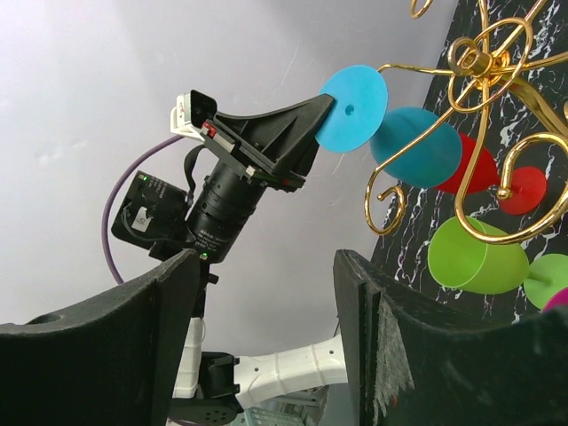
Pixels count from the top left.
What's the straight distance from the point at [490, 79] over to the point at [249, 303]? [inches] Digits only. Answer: 27.3
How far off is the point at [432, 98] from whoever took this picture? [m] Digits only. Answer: 0.779
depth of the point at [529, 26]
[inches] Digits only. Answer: 7.5
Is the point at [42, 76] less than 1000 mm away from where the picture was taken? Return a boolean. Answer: True
